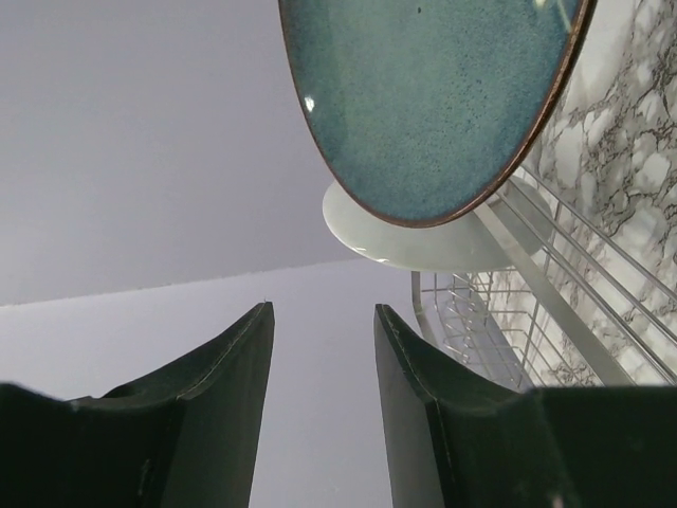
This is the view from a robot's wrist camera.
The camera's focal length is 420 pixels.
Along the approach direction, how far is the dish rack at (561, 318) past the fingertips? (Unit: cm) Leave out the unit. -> 4.4
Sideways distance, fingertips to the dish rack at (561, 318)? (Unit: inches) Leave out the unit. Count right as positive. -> +5.2
